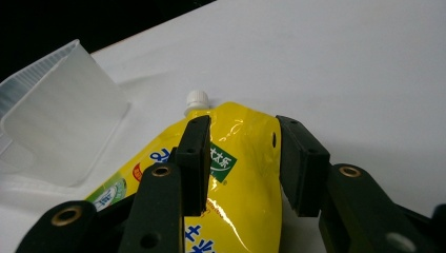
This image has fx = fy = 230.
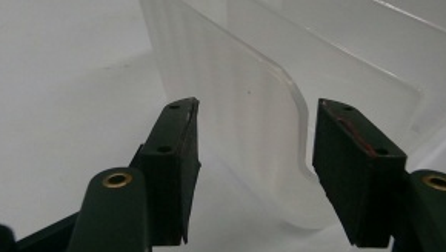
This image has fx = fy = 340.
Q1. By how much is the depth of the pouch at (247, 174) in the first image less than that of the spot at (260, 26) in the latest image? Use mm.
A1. 72 mm

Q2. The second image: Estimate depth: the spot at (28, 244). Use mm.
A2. 62 mm

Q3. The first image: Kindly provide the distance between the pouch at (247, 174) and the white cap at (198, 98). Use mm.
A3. 90 mm

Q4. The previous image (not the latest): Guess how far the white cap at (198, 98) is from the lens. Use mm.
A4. 199 mm

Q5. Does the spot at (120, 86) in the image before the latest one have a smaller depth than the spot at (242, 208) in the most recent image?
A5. no

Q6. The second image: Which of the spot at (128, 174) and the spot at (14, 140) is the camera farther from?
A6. the spot at (14, 140)

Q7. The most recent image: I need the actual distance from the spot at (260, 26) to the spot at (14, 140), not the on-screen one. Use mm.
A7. 163 mm

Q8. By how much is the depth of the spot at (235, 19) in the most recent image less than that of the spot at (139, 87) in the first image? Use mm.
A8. 100 mm

